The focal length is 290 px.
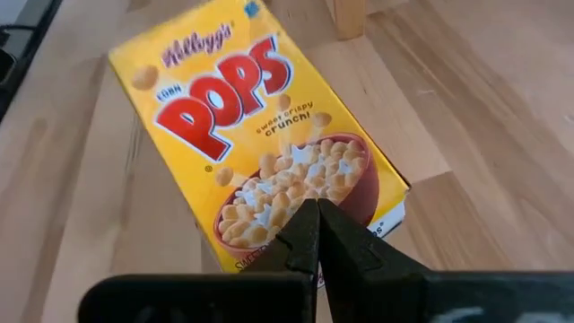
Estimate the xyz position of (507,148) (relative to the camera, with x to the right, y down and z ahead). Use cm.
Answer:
(10.3, -0.7, 13.8)

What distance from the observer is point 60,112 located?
0.22 metres

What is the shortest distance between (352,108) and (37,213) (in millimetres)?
197

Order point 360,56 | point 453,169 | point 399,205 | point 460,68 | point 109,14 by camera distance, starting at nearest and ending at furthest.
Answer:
point 399,205 < point 453,169 < point 460,68 < point 360,56 < point 109,14

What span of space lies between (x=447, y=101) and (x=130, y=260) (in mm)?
186

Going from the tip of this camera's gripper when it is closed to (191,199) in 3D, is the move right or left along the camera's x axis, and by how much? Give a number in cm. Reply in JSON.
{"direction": "left", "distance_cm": 4.6}

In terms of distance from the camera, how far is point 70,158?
0.19 meters

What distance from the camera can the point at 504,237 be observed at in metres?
0.12

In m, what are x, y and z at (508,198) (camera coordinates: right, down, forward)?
(0.095, 0.016, 0.126)

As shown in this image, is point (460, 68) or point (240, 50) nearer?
point (240, 50)

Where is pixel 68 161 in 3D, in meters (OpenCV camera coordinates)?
(-0.147, -0.001, 0.191)

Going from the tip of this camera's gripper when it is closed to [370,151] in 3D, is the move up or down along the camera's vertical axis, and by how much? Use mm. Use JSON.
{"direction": "up", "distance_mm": 23}

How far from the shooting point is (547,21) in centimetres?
17.5

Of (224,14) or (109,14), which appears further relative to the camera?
(109,14)

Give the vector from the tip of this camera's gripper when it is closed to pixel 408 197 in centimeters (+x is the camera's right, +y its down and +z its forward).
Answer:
(4.4, -0.2, 2.6)

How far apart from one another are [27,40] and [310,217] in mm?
369

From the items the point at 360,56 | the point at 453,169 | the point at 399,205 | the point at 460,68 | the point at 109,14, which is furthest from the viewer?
the point at 109,14

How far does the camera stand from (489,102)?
0.15m

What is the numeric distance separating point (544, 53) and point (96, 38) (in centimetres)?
34.6

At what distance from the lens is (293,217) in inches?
3.48

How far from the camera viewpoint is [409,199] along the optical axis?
0.443 feet

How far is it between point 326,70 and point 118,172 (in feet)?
0.47

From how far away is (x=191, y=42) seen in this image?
11.4cm

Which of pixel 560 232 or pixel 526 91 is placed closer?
pixel 560 232

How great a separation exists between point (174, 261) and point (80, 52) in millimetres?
234

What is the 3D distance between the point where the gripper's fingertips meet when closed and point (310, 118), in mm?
35

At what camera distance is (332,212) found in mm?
93
